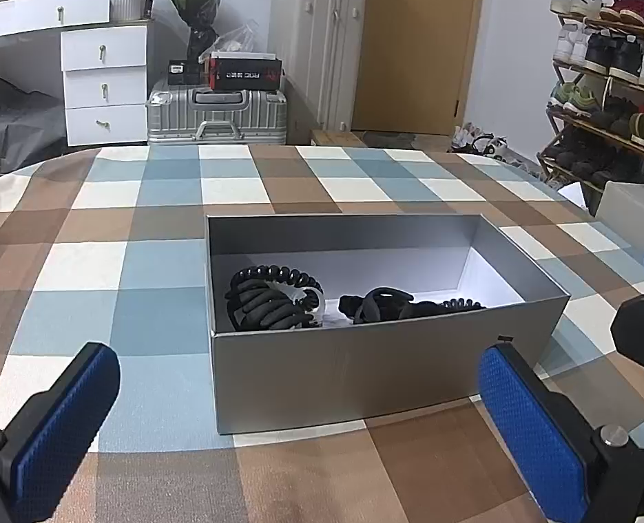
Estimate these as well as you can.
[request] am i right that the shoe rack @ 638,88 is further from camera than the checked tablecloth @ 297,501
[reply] Yep
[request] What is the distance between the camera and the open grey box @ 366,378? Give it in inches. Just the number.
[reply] 7.3
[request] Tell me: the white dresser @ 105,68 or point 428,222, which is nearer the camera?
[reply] point 428,222
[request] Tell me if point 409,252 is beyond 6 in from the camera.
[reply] Yep
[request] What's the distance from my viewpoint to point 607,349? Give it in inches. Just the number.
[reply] 10.3
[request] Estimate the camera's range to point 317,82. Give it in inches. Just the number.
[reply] 61.1
